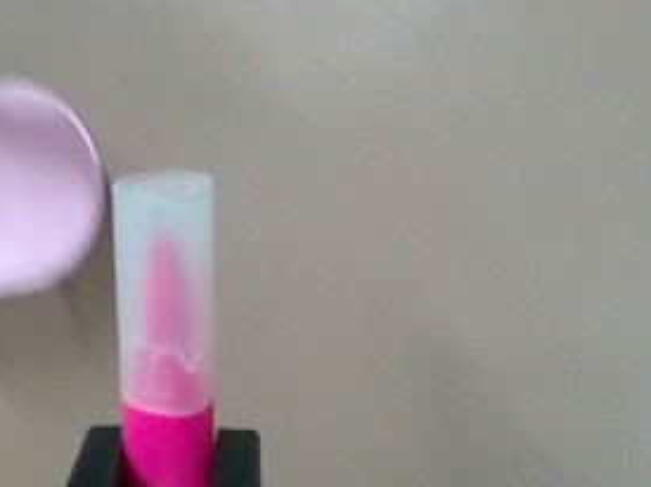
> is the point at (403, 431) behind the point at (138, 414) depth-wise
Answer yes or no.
Yes.
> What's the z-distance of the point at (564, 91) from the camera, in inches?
12.6
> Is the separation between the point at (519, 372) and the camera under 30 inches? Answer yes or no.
Yes.
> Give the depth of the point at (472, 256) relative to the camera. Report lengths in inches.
13.0
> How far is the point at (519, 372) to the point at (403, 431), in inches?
1.8
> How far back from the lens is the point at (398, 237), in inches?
13.2
